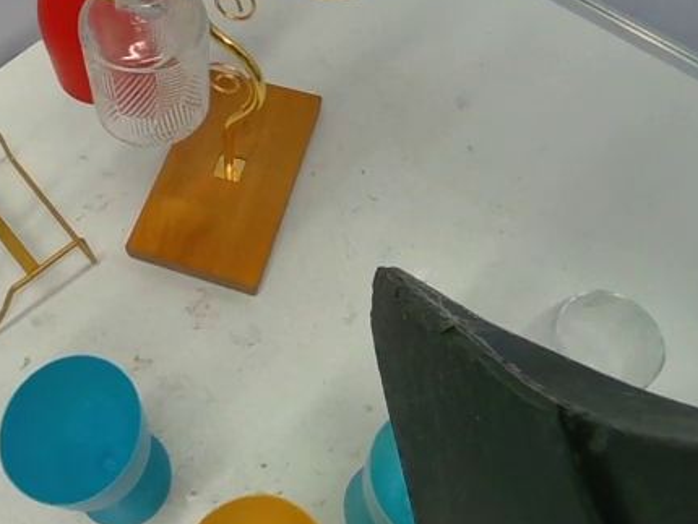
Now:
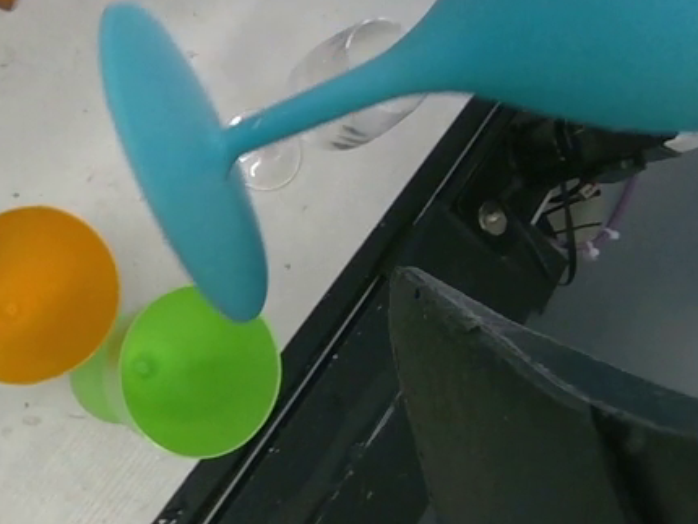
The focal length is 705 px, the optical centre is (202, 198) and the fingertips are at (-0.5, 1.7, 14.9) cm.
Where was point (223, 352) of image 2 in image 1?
out of view
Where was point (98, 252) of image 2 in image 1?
out of view
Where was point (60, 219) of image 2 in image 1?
[282, 508]
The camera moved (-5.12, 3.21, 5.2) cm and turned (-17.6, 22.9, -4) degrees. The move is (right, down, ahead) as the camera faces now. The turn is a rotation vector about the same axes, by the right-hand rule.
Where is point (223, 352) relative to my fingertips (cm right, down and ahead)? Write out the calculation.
Same point in image 1: out of view, so can't triangulate
Depth ≈ 35.4 cm
Right of the camera = (x − centre x) × depth ÷ focal length = (223 − 202) × 35.4 ÷ 705 = 1.1 cm
Down from the camera = (y − centre y) × depth ÷ focal length = (352 − 198) × 35.4 ÷ 705 = 7.7 cm
From the fingertips = (right, down, depth) − fingertips = (1.1, 7.7, 35.4) − (-0.5, 1.7, 14.9) = (1.6, 6.0, 20.5) cm
Between the fingers? no
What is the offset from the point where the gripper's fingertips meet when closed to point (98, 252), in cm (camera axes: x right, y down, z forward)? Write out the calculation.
Same point in image 1: out of view, so can't triangulate
Depth ≈ 33.9 cm
Right of the camera = (x − centre x) × depth ÷ focal length = (98 − 202) × 33.9 ÷ 705 = -5.0 cm
Down from the camera = (y − centre y) × depth ÷ focal length = (252 − 198) × 33.9 ÷ 705 = 2.6 cm
From the fingertips = (right, down, depth) − fingertips = (-5.0, 2.6, 33.9) − (-0.5, 1.7, 14.9) = (-4.5, 0.9, 19.0) cm
Between the fingers? no
